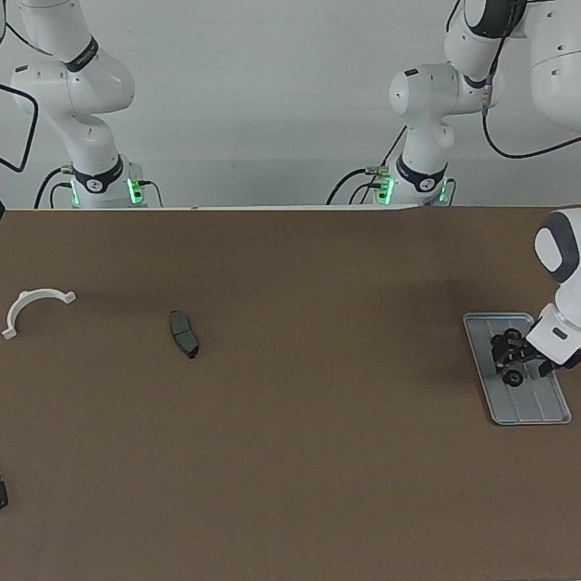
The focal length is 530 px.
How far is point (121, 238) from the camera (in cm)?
118.3
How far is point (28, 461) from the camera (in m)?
0.883
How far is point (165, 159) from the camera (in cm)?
189.7
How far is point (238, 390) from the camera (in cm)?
96.8
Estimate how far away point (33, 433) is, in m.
0.911
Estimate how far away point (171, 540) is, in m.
0.816
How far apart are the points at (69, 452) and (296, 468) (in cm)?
38.5
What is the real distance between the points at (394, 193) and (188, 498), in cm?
92.6
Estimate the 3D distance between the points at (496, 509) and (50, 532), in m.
0.706
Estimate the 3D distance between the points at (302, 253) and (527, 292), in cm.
47.7
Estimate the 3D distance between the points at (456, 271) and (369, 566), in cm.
63.1
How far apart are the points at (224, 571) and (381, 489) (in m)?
0.280
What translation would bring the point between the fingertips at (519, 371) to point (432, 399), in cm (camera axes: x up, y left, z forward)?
-4.9, 16.6, -1.4
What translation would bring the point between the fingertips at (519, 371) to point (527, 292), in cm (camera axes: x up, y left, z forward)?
15.1, -7.7, 12.7
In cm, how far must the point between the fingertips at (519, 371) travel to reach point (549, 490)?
21.2
